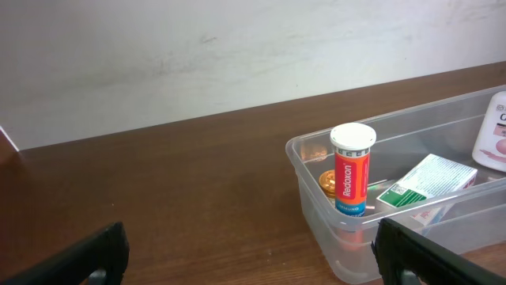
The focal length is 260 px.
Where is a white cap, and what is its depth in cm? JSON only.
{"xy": [352, 135], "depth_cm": 20.6}
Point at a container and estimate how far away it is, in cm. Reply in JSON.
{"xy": [435, 127], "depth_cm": 31.4}
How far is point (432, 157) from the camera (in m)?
0.326
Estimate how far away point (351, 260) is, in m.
0.219
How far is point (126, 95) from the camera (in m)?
0.600
